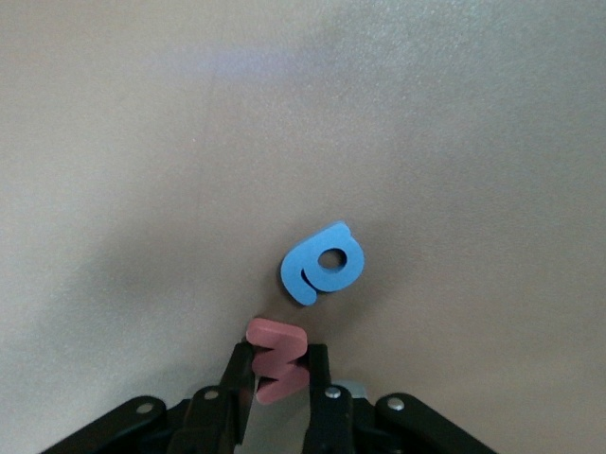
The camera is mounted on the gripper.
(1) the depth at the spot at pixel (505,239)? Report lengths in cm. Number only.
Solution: 14.4
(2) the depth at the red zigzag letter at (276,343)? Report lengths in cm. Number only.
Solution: 14.6
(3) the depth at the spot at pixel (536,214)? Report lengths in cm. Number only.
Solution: 14.1
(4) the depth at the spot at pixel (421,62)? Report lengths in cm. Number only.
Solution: 13.3
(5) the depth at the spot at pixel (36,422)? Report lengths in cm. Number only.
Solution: 17.1
